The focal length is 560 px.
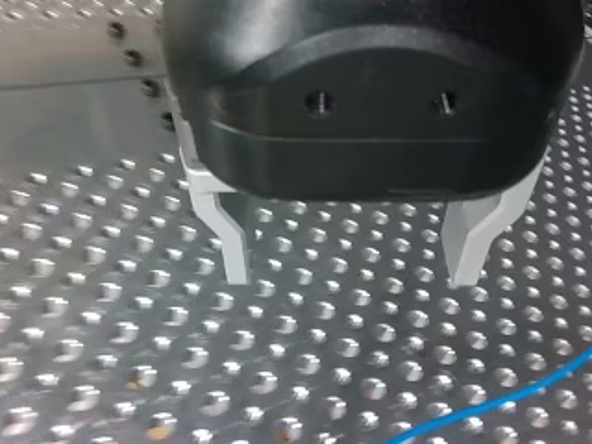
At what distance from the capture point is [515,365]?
247 millimetres

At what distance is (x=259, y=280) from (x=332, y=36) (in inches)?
7.24

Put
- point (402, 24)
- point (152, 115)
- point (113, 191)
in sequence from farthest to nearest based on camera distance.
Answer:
point (152, 115) → point (113, 191) → point (402, 24)

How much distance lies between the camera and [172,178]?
0.278 metres

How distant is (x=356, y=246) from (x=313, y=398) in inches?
3.38

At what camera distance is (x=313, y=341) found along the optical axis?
0.232 meters

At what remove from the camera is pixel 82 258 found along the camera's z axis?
23.3 cm

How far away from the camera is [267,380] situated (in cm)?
21.3

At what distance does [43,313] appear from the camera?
0.212m

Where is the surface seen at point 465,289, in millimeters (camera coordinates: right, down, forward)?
(83, 33, 271)

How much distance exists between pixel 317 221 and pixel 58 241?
118 mm

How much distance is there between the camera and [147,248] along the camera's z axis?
9.63 inches

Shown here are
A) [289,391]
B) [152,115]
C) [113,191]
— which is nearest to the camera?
[289,391]

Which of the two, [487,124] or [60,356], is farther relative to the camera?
[60,356]

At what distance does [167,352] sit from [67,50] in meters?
0.204

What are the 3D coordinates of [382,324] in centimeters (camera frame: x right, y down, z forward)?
(3.8, 4.5, 24.5)

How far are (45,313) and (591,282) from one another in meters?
0.266

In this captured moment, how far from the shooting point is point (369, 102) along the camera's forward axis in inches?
3.03

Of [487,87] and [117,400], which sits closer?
[487,87]

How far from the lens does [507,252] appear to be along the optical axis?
0.977ft

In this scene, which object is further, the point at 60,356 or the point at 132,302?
the point at 132,302

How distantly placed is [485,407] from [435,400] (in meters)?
0.022

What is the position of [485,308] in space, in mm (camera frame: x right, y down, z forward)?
(91, 41, 266)
